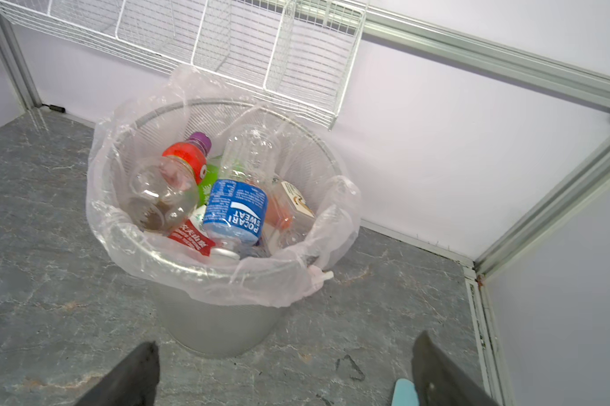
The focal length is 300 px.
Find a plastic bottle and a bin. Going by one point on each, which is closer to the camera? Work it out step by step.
Plastic bottle: at (235, 213), depth ≈ 30.5 cm
Bin: at (219, 328), depth ≈ 36.6 cm
Compare the depths: 30.5 < 36.6
Answer: plastic bottle
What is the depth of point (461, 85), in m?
0.50
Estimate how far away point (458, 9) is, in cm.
43.3
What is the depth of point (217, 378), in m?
0.44
